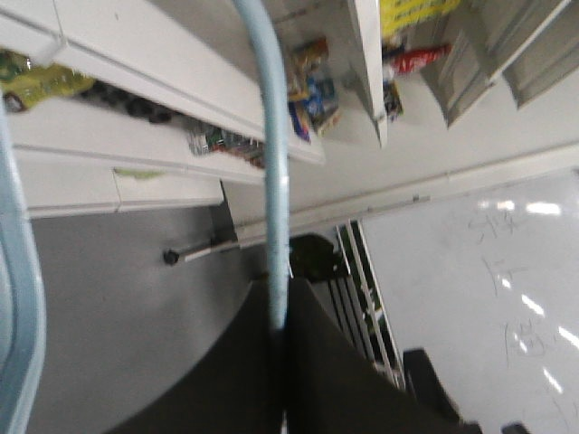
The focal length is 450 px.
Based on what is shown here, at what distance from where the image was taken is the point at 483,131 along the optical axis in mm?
1970

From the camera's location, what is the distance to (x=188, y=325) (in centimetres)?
194.1

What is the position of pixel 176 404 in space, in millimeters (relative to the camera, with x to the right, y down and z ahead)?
(-14, 29, 64)

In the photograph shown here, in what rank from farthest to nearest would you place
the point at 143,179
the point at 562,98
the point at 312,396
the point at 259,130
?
the point at 562,98, the point at 143,179, the point at 259,130, the point at 312,396

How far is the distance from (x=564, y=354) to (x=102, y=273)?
1765 mm

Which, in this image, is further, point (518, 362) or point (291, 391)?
point (518, 362)

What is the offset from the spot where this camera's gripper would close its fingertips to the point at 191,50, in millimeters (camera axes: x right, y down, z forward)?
(-148, -286, 644)

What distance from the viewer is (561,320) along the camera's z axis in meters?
1.755

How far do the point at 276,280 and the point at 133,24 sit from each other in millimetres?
570

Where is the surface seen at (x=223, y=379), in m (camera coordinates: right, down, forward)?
(-0.009, 0.029, 0.072)

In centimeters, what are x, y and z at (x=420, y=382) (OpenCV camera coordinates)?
(14.0, 17.9, 44.2)

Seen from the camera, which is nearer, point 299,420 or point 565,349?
point 299,420

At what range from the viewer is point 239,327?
9.1cm

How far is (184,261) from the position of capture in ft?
6.722

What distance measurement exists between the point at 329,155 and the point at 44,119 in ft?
5.436

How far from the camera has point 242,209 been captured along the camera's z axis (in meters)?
2.454

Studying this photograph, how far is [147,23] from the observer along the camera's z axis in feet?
2.045

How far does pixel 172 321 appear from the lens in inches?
71.58

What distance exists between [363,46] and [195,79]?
278mm

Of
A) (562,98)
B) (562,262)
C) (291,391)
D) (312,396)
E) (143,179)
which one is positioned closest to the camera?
(312,396)

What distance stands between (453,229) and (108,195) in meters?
1.340

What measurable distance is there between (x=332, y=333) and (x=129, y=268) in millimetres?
1662

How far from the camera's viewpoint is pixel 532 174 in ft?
5.833

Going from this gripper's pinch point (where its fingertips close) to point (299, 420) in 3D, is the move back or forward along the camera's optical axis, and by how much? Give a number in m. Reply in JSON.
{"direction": "back", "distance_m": 0.046}

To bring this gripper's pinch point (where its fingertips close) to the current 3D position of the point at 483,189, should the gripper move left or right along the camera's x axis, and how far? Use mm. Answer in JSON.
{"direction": "right", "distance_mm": 831}

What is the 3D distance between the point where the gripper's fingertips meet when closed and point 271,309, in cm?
2.1
